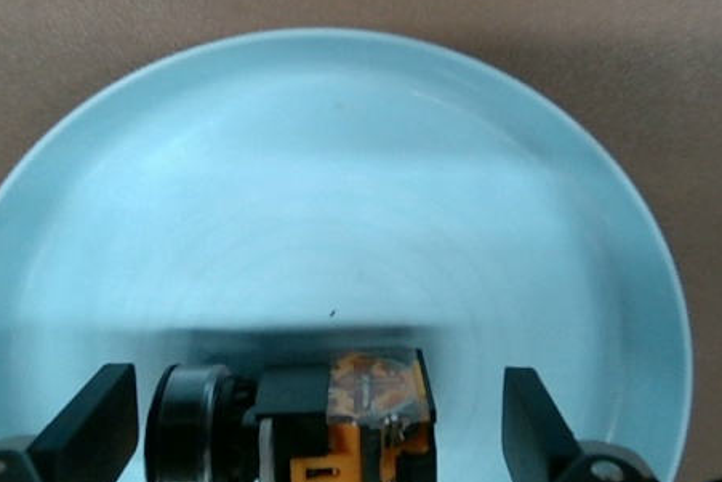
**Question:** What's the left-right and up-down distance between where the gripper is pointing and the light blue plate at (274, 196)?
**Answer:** left 1.1 centimeters, up 5.5 centimeters

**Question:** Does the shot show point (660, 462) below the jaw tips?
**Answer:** yes

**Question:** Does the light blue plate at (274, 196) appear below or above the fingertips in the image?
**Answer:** above

